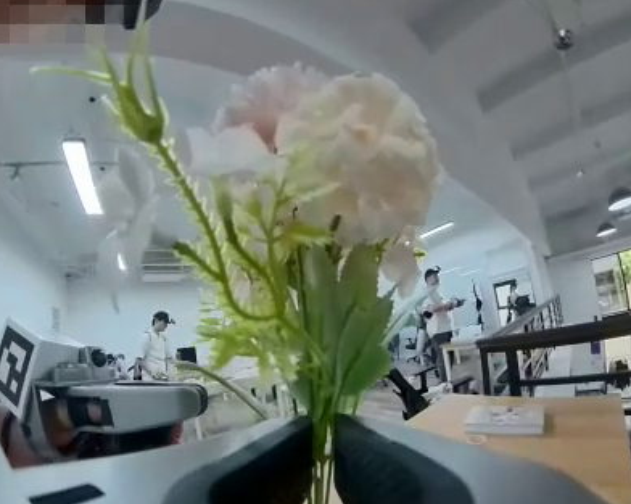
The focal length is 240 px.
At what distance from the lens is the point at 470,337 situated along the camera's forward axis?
8.457 ft

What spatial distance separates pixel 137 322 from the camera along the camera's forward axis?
4.508 m

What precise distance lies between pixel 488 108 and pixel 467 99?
0.397 meters

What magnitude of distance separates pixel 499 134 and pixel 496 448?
14.231 ft

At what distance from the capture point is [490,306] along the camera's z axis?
4601mm

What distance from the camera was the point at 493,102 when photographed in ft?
8.612

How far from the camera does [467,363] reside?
3.984m

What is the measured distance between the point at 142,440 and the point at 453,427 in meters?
0.967

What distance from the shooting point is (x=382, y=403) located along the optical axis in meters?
2.990

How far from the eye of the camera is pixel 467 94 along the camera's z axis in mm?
2561

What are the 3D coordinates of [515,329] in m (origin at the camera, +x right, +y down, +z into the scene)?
(1.556, 0.535, 1.480)

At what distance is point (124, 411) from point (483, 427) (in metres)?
0.944

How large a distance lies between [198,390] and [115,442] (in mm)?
105

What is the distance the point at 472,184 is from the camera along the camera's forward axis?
1.909m

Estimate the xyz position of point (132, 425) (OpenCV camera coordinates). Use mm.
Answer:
(-142, 124, 130)

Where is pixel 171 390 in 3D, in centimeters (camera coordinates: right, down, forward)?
(-11.4, 10.2, 15.3)

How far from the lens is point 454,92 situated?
247.5cm

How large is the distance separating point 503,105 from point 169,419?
422.3cm
